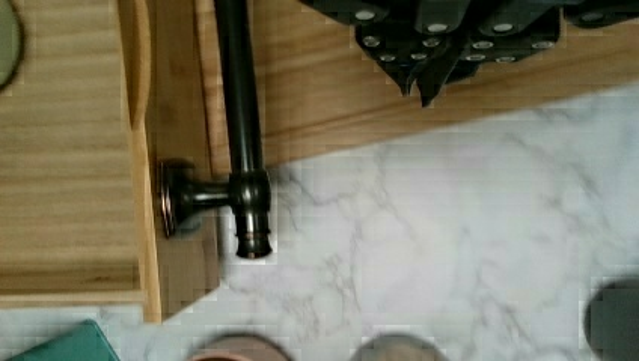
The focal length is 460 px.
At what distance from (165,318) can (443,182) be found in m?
0.229

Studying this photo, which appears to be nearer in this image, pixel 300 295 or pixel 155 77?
pixel 155 77

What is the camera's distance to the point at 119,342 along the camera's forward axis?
0.420m

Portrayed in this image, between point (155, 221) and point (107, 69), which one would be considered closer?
point (155, 221)

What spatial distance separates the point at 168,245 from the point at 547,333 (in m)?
0.291

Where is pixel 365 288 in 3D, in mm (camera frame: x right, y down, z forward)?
(32, 94, 386)

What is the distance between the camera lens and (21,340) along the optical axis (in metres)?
0.433

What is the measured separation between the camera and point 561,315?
1.183 feet

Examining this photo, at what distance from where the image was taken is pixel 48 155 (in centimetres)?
39.2

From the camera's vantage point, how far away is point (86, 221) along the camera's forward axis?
1.279ft

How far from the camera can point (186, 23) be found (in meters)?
0.360

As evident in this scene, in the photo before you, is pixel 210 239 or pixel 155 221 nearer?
pixel 155 221

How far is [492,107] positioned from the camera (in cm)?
35.8

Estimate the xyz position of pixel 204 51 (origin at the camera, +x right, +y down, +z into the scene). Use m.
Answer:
(-0.100, -0.101, 0.381)

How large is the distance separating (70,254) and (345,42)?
0.289 metres

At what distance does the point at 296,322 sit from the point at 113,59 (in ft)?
0.873

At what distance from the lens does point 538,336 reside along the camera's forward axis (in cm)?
36.3

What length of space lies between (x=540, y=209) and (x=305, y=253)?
191 mm

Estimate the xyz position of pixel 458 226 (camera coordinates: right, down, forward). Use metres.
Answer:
(0.106, 0.041, 0.374)

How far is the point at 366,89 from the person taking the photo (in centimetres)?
37.0

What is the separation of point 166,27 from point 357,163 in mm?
177
